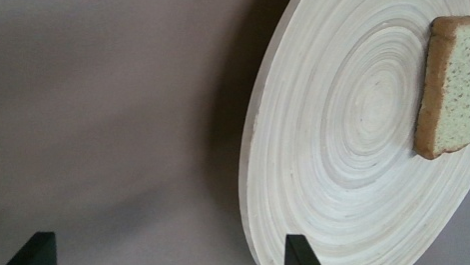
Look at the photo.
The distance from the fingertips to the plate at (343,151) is 16.9 centimetres.
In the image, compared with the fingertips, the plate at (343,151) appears higher.
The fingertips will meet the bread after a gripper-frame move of 22.4 centimetres right, 5.7 centimetres up and 14.3 centimetres forward.
